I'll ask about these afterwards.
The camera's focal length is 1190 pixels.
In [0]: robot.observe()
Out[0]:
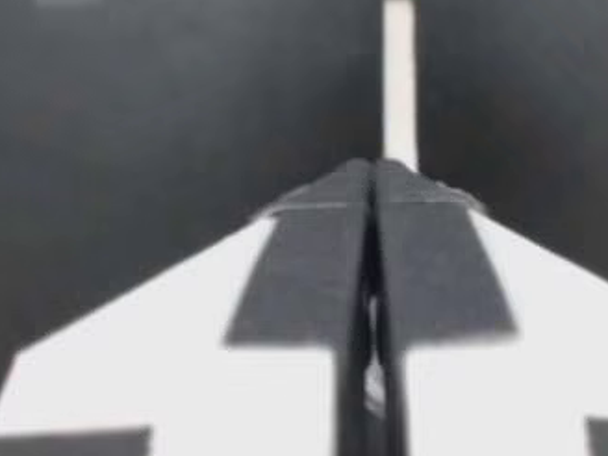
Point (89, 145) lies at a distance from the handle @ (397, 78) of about 94 mm.
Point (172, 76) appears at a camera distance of 361 mm.
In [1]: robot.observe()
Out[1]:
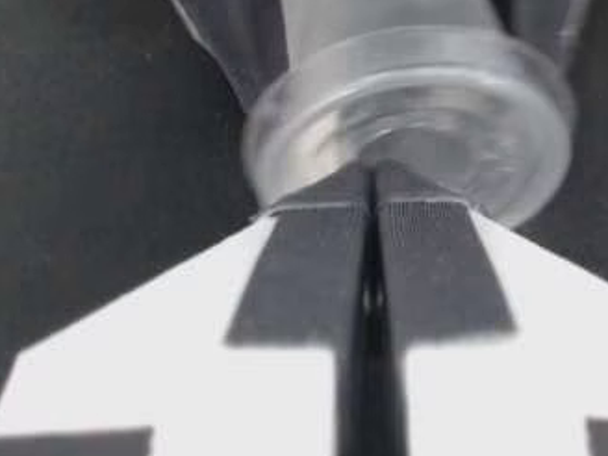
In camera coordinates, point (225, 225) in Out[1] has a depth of 184 mm.
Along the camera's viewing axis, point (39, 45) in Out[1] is 194 mm out.
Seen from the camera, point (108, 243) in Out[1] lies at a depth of 185 mm.
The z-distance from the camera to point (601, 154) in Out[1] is 182 mm.
